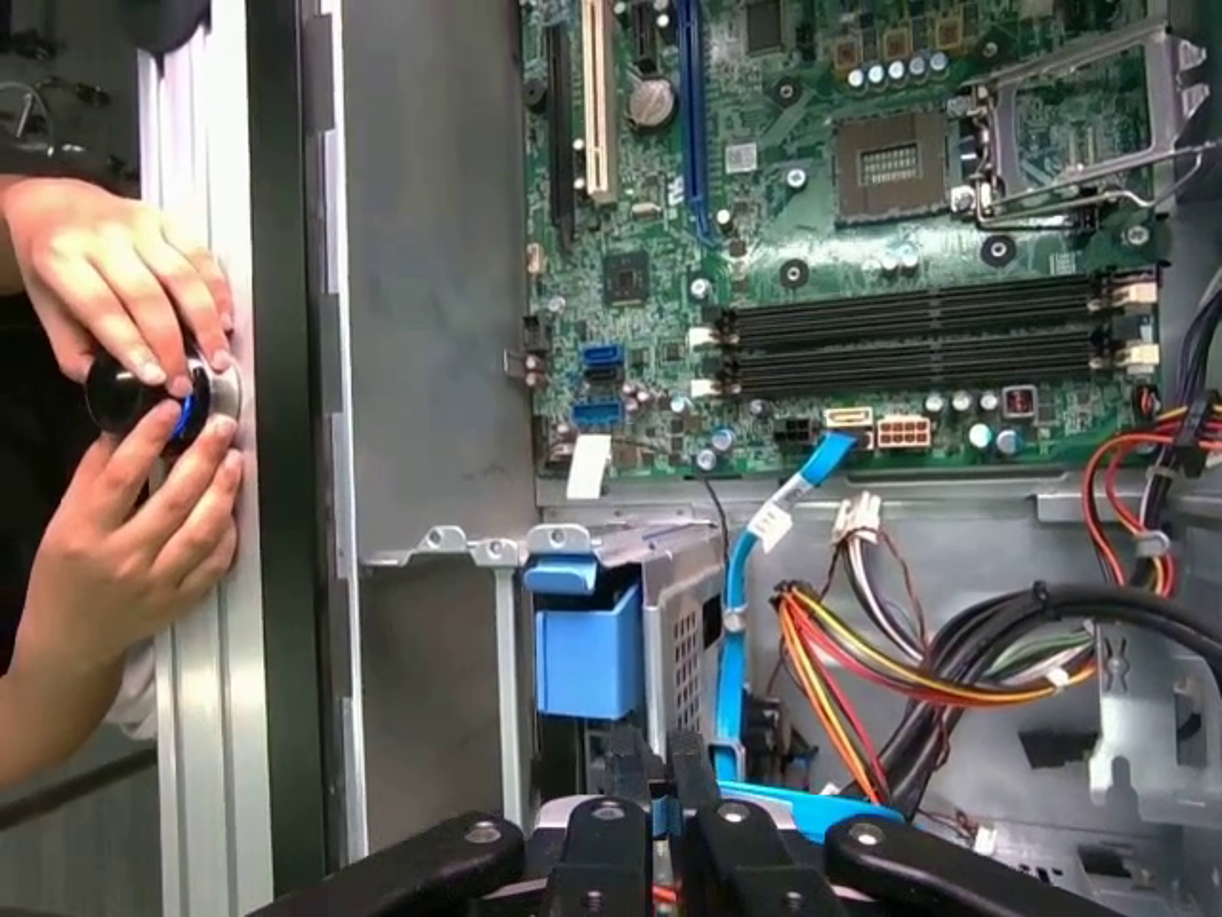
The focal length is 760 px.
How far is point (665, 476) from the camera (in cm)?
32.9
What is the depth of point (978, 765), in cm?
29.7
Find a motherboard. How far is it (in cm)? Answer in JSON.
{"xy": [791, 234], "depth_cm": 30.7}
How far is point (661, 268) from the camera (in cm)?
32.7
